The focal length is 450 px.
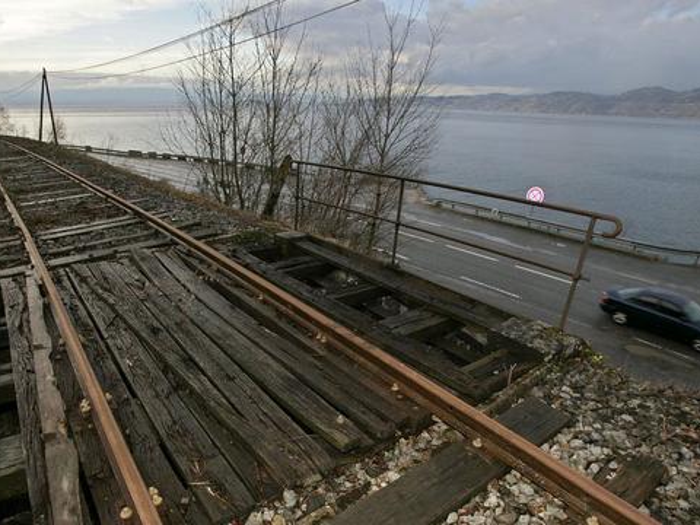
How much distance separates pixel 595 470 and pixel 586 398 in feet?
2.53

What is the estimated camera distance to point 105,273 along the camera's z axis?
5.52 metres

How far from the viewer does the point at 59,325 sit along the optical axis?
156 inches

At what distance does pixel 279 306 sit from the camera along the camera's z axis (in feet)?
15.3

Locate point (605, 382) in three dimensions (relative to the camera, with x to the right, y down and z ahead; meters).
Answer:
(2.11, 0.99, 3.80)

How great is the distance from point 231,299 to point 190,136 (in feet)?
48.1

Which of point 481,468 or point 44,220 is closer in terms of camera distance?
point 481,468

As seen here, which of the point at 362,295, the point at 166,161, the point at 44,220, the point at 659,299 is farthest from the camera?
the point at 166,161

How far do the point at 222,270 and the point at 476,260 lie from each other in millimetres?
23072

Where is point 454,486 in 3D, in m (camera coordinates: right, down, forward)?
(0.62, 1.33, 2.71)

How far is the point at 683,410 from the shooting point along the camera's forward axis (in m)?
3.46

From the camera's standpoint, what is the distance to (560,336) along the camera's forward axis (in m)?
4.26

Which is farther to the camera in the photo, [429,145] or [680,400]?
[429,145]

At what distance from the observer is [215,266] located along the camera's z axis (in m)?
5.75

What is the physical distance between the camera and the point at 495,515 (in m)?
2.57

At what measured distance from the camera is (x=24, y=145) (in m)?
23.2

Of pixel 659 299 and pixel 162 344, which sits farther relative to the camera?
pixel 659 299

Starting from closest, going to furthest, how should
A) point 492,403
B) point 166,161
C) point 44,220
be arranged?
point 492,403 → point 44,220 → point 166,161

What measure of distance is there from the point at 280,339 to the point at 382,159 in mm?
14811

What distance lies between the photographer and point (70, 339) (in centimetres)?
365

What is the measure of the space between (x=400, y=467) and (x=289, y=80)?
50.1ft

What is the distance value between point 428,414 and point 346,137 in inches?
704

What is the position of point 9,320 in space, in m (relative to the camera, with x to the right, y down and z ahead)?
(-3.28, 0.55, 4.23)
